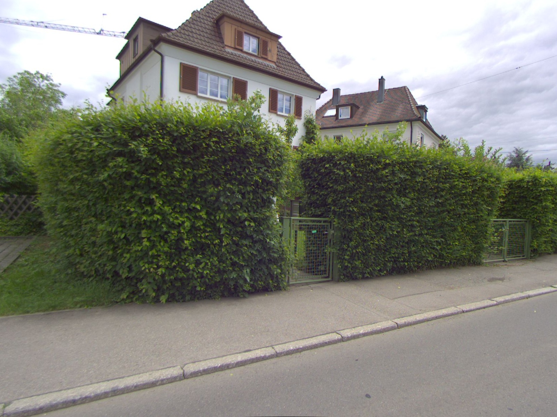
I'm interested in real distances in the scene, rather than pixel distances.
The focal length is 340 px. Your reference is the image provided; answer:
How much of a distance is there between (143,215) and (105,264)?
1.05m

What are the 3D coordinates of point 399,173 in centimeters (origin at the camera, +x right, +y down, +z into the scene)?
(233, -65, 651)

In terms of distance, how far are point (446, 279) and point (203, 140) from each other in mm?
5413

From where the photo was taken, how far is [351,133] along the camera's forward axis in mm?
6199

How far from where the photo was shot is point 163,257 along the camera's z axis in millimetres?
4811

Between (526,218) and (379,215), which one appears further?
(526,218)

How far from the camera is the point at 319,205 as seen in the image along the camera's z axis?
6.85m

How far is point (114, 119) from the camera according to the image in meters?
4.70

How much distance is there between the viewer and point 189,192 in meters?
4.92

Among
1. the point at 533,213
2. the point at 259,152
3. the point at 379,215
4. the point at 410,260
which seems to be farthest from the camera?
the point at 533,213

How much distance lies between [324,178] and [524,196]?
7.60 metres

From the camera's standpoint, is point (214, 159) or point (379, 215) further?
point (379, 215)

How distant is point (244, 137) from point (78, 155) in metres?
2.38

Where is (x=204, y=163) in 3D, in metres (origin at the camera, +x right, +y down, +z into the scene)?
(-1.05, -0.62, 4.91)

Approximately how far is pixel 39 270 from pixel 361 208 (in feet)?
18.7

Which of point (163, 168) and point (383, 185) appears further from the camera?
point (383, 185)

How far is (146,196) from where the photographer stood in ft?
15.4

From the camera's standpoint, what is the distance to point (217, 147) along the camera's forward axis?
494cm

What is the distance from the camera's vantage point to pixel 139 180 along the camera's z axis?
4.63 meters

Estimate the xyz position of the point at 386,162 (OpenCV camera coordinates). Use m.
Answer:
(2.11, -0.86, 6.62)

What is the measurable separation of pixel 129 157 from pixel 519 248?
11.4 meters

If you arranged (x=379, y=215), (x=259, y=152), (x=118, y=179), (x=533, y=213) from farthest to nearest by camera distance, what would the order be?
1. (x=533, y=213)
2. (x=379, y=215)
3. (x=259, y=152)
4. (x=118, y=179)

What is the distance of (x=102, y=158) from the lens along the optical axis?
15.5 feet
